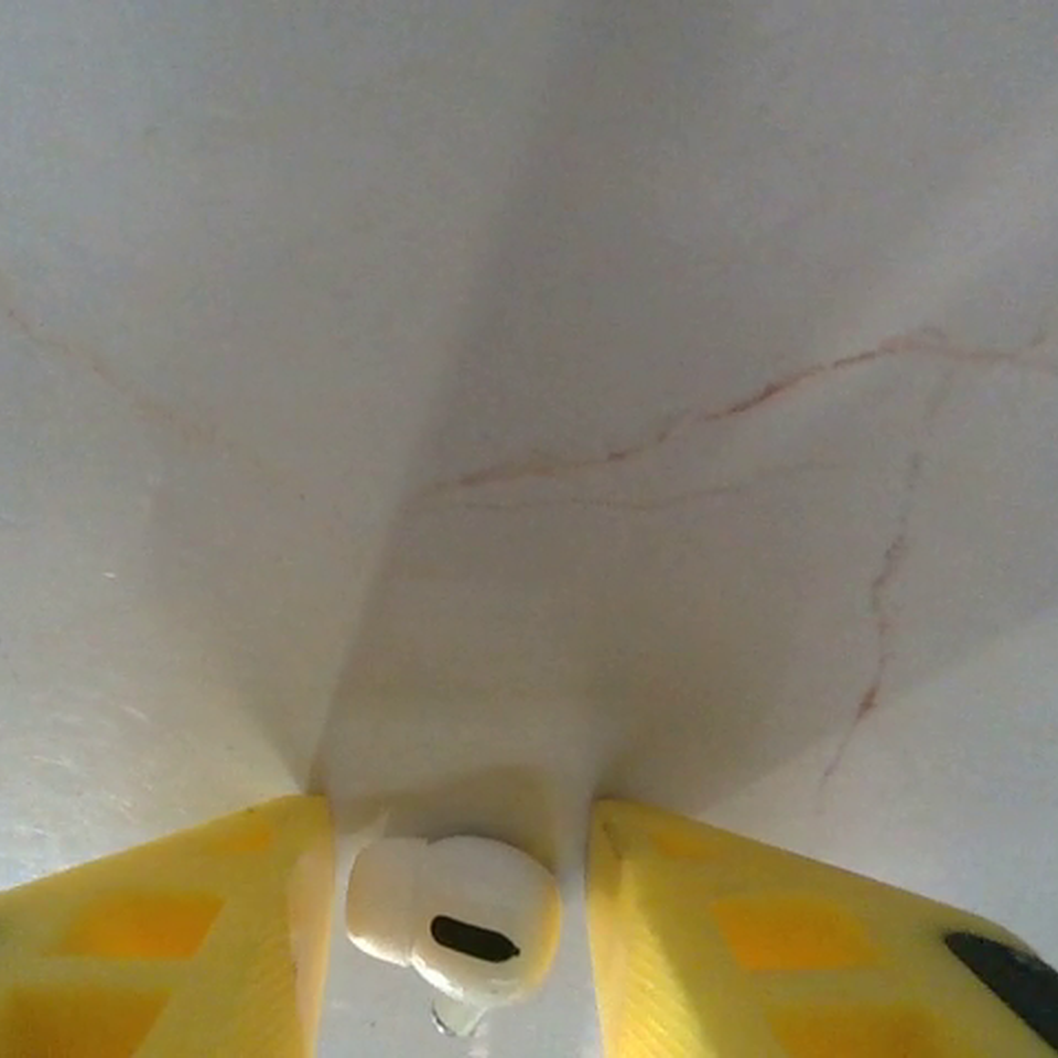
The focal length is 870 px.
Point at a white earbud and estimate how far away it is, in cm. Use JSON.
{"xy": [457, 909], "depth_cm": 8.3}
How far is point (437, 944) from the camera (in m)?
0.083
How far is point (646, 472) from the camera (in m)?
0.068
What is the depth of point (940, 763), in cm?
8.4
